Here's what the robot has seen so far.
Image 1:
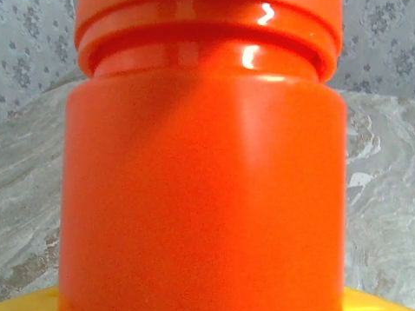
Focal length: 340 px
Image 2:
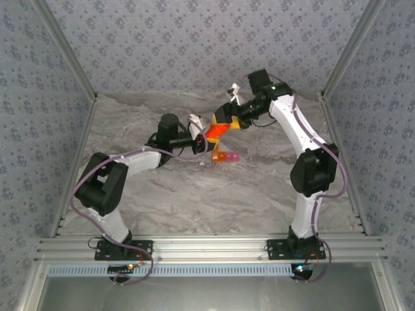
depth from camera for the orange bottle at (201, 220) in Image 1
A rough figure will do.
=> Approximately 0.04 m.
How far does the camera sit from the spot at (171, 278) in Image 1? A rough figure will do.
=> Approximately 0.04 m.
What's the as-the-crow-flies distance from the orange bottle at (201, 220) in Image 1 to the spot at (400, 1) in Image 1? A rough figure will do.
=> Approximately 0.63 m.
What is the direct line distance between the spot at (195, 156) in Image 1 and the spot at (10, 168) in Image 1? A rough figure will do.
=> Approximately 0.44 m.
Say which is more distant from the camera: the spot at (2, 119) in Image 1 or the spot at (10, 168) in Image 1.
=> The spot at (2, 119) in Image 1.
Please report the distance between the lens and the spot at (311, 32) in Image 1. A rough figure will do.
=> Approximately 0.05 m.
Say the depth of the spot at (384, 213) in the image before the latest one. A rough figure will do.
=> Approximately 0.36 m.
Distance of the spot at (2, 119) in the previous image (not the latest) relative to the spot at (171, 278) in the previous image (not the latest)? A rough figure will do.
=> Approximately 0.58 m.
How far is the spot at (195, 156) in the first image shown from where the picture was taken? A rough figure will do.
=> Approximately 0.04 m.
